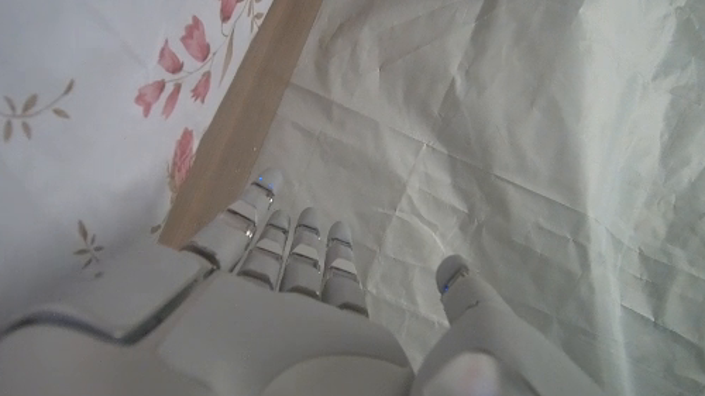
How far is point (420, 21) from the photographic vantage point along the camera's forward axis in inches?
20.74

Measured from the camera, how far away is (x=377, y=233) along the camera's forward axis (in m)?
0.526

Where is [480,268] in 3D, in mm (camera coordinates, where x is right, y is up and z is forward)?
(210, -110, 538)

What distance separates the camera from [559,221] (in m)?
0.514

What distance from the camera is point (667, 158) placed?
569 millimetres

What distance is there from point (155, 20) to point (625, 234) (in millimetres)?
694

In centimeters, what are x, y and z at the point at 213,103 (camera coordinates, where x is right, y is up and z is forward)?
(-9.8, 6.1, 21.7)

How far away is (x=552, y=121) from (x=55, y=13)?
0.570 m

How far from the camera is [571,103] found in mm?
506

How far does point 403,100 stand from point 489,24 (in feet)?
0.524

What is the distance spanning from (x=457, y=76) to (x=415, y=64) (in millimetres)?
68

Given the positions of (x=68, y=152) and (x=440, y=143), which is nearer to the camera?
(x=68, y=152)

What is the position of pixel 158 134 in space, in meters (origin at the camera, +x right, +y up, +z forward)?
(-0.107, 0.032, 0.166)

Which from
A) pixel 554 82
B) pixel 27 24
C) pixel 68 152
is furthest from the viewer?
pixel 554 82

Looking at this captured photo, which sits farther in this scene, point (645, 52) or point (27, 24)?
point (645, 52)

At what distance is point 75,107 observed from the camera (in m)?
0.109

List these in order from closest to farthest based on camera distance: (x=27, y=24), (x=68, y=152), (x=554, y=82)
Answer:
1. (x=27, y=24)
2. (x=68, y=152)
3. (x=554, y=82)

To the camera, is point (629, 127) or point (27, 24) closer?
point (27, 24)

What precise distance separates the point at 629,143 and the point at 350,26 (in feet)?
1.589

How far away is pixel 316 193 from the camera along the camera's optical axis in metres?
0.520

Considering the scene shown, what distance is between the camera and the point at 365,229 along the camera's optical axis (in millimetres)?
525

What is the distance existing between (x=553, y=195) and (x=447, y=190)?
153 mm

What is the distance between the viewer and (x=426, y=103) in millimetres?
525
